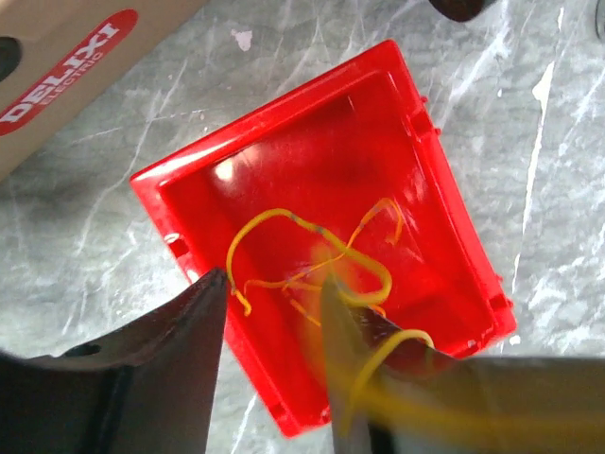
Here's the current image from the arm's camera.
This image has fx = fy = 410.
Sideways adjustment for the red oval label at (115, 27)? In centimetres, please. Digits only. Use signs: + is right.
-6.4

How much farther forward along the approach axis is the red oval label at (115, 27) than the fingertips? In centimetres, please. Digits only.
8.2

